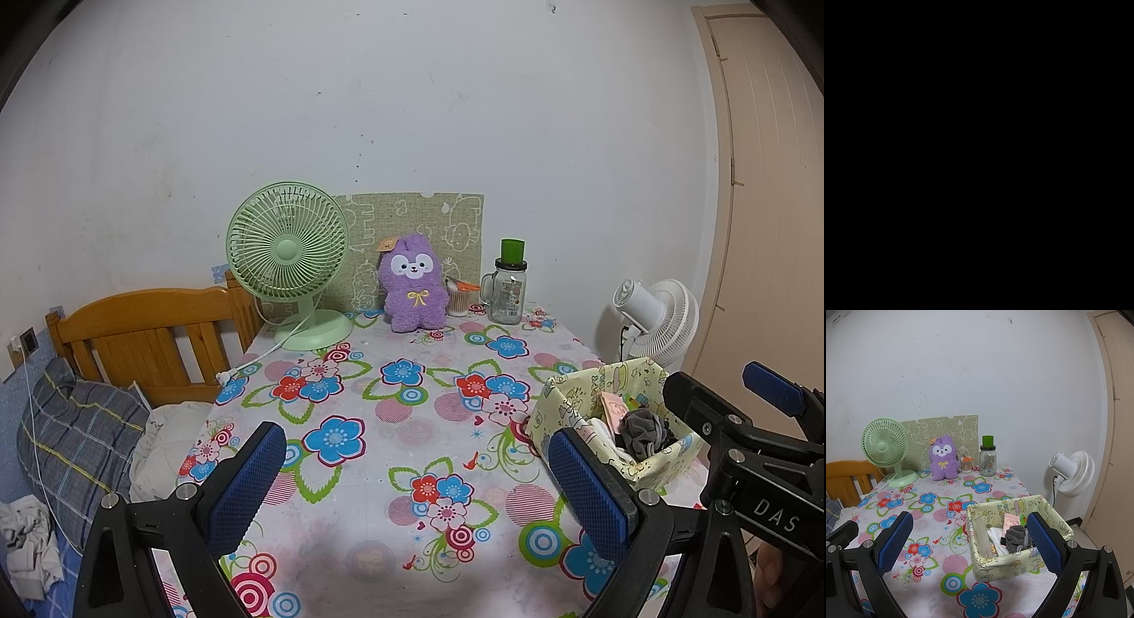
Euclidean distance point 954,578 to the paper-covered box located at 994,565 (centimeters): 12.1
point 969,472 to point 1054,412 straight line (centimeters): 62.0
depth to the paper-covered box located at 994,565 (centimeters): 17.9
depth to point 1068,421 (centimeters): 79.9
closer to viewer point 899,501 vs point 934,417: point 899,501
